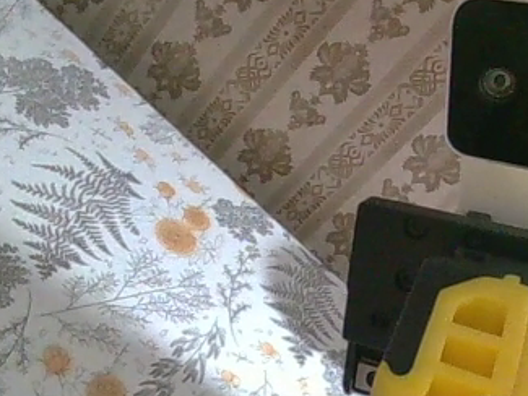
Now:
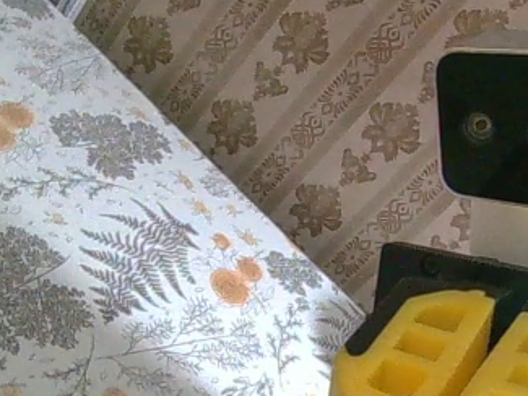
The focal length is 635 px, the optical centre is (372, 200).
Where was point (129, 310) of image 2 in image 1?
[68, 265]
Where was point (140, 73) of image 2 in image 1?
[71, 13]
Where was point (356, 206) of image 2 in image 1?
[306, 151]
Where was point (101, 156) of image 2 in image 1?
[31, 103]
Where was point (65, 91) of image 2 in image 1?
out of view
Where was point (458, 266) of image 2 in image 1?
moved
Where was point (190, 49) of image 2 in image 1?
out of view
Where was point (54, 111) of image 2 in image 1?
out of view
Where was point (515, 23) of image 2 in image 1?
out of view
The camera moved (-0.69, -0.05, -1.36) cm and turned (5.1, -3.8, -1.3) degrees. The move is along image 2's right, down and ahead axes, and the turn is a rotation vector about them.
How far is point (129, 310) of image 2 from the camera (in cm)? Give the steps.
In image 1: (68, 265)
Lens distortion: small
Corrected for the turn = (68, 265) rotated by (-5.1, 3.8, 1.3) degrees = (113, 314)
Disparity in x = 113 − 129 = -16 px
Pixels from centre = 113 − 372 = -259 px
Depth = (focal length × move right − pixels from centre × move ahead) ÷ disparity = (635 × (-0.69) − (-259) × (-1.36)) ÷ (-16) = (-438.15 − 352.24) ÷ (-16) = -790.39 ÷ (-16) = 49.4 cm
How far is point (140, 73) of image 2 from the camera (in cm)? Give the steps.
In image 1: (71, 13)
Lens distortion: small
Corrected for the turn = (71, 13) rotated by (-5.1, 3.8, 1.3) degrees = (130, 71)
Disparity in x = 130 − 140 = -10 px
Pixels from centre = 130 − 372 = -242 px
Depth = (focal length × move right − pixels from centre × move ahead) ÷ disparity = (635 × (-0.69) − (-242) × (-1.36)) ÷ (-10) = (-438.15 − 329.12) ÷ (-10) = -767.27 ÷ (-10) = 76.7 cm
